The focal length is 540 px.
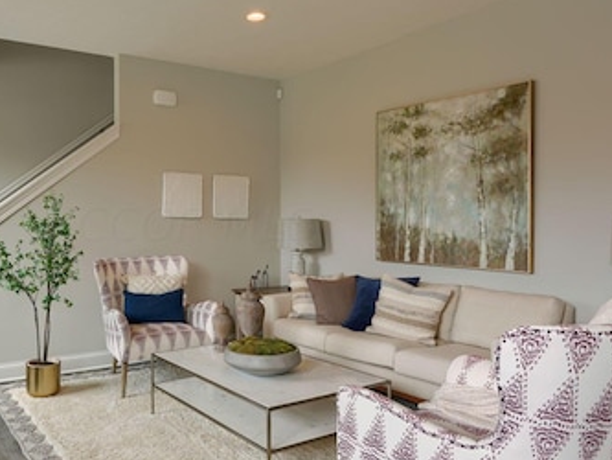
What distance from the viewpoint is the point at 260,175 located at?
5515mm

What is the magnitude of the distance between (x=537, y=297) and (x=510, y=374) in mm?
2118

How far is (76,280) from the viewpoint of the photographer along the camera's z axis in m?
4.20

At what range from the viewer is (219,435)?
3090 mm

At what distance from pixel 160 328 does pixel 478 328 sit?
2.14 m

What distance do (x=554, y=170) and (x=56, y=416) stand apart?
347 centimetres

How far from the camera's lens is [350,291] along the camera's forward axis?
4277mm

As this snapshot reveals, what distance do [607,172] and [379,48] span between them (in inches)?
78.6

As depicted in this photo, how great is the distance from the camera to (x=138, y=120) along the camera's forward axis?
15.2 feet

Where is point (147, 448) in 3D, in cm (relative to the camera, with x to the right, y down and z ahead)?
(-87, 119, 287)

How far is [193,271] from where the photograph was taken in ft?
16.4

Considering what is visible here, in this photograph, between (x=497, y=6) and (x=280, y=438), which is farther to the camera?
(x=497, y=6)

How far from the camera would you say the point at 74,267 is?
167 inches

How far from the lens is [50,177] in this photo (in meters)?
4.10

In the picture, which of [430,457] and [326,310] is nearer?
[430,457]

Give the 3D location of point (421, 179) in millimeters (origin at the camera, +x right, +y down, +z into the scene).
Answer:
(833, -388, 4404)

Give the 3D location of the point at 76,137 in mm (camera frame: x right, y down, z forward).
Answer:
(-2461, -999, 5457)

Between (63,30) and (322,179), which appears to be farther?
(322,179)

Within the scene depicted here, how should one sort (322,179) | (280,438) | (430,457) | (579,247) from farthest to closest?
(322,179) > (579,247) > (280,438) > (430,457)

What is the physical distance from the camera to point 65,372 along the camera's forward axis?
4155 mm

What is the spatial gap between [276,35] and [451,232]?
6.51 feet

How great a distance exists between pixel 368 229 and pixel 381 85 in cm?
120

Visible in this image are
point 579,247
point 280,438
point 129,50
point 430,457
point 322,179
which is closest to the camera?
point 430,457
